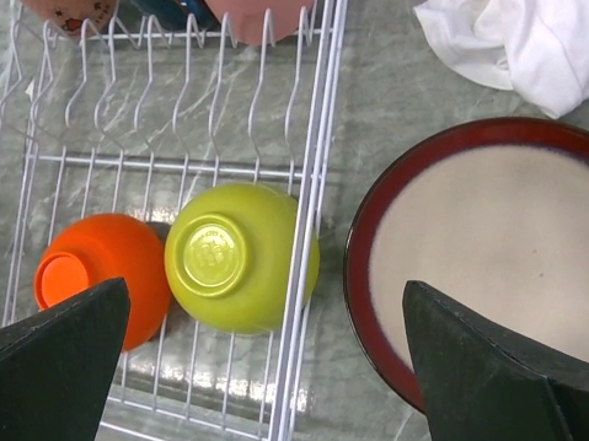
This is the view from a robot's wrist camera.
Of the two objects the orange bowl seen at (105, 246) and the lime green bowl seen at (228, 251), the closer one to the fingertips is the lime green bowl.
Increasing the gripper's distance from the plate seen at (529, 218) requires a lateral move to the left.
